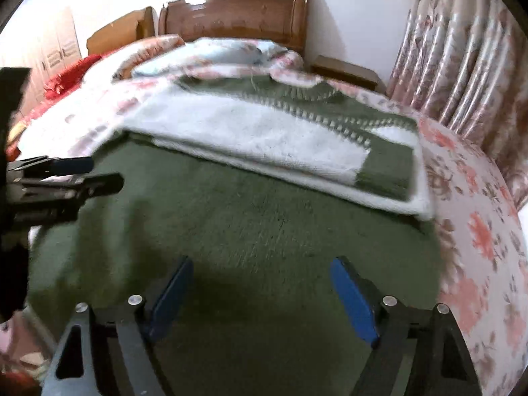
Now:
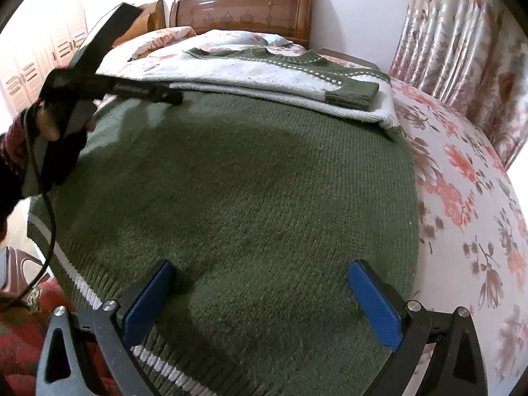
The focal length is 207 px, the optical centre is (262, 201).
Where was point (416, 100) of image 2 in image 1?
[436, 143]
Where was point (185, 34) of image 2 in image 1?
[173, 44]
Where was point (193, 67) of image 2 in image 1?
[182, 111]
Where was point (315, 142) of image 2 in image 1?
hidden
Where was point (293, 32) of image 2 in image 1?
[287, 39]
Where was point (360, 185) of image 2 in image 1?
hidden
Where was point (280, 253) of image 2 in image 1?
out of view
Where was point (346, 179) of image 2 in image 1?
hidden
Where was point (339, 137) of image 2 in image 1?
[371, 247]
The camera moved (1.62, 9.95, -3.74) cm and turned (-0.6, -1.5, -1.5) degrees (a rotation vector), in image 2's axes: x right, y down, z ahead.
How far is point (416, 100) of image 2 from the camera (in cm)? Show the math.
Same point in image 1: (436, 143)
Lens distortion: too large to triangulate
Depth by eye ≈ 28.6 cm
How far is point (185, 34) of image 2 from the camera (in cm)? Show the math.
Same point in image 1: (173, 44)
Lens distortion: too large to triangulate
Depth by eye ≈ 103.0 cm
